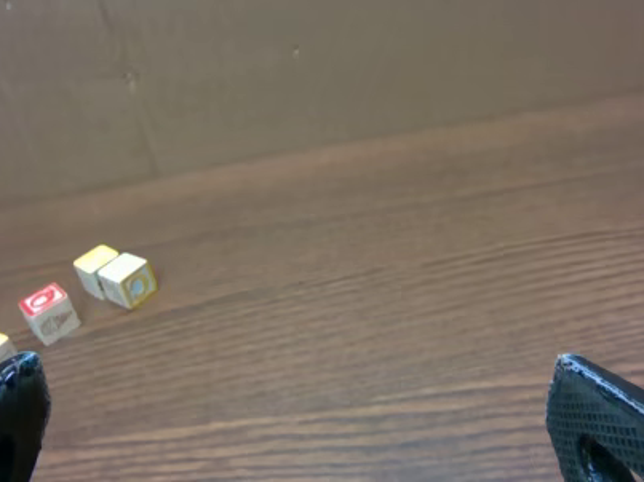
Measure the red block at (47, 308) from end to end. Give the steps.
Real span ≈ 4.1 cm
Edges: (37, 290), (63, 336)
Apparent span = √((63 - 37)² + (336 - 290)²) = 53 px
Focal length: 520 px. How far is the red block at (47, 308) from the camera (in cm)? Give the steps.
Distance from the camera = focal length × real span / apparent span = 520 × 4.1 / 53 = 40.2 cm
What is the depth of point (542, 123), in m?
0.578
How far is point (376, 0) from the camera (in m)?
0.559
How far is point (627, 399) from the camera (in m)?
0.074
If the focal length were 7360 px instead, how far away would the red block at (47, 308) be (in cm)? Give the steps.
Distance from the camera = focal length × real span / apparent span = 7360 × 4.1 / 53 = 569.4 cm
